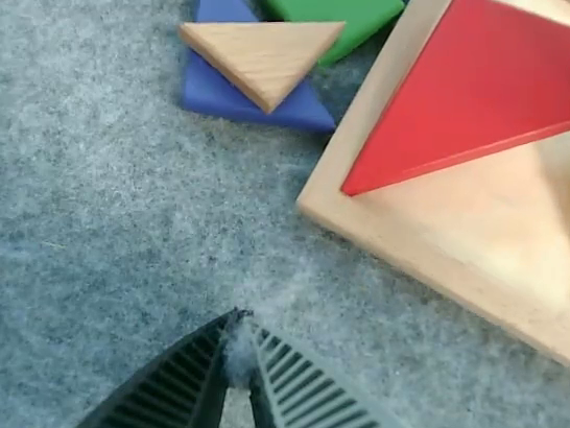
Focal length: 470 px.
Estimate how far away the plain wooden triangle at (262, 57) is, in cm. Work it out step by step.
Actual span ≈ 2.4 cm
Edges: (262, 23), (262, 109)
Apparent span = 109 - 23 = 86 px
Distance = focal length * actual span / apparent span = 470 * 2.4 / 86 = 13.1 cm
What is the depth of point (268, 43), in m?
0.14
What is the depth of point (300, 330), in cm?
14.0
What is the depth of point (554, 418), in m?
0.14
